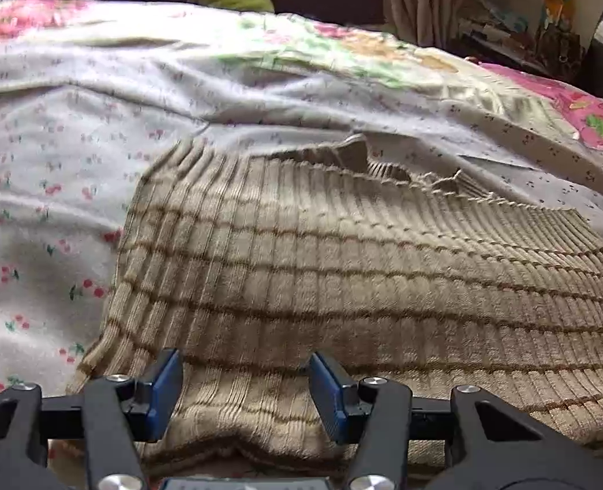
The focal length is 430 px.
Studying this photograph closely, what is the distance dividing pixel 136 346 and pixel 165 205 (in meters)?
0.090

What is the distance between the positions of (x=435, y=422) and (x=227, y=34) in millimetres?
847

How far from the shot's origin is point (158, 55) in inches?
20.87

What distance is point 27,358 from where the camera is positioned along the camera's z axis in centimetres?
16.0

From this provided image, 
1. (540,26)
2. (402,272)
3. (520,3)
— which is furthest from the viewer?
(520,3)

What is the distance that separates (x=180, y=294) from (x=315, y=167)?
15.6 cm

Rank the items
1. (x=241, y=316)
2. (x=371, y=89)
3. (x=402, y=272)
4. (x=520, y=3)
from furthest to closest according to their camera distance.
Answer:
1. (x=520, y=3)
2. (x=371, y=89)
3. (x=402, y=272)
4. (x=241, y=316)

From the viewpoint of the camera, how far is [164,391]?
0.358 feet

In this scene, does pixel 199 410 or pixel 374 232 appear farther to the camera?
pixel 374 232

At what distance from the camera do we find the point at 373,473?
0.065 meters

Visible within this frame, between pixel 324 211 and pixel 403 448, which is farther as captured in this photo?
pixel 324 211

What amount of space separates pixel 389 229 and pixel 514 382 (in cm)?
12.0

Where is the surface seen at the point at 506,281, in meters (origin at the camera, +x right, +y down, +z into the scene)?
(0.124, 0.021, 0.238)

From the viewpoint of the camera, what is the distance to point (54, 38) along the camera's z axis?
1.684 feet

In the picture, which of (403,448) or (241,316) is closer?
(403,448)

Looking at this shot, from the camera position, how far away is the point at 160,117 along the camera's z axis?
0.377 metres

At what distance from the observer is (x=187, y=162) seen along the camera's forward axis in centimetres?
27.5

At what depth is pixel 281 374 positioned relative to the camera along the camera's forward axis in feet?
0.593

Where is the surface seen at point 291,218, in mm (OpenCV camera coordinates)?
(-6, -15, 247)

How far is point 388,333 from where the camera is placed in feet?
0.640

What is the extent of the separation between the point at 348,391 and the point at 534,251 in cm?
24.5

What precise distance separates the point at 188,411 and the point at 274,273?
0.085 metres

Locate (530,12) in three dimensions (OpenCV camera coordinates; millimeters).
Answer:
(1135, -1105, 1633)
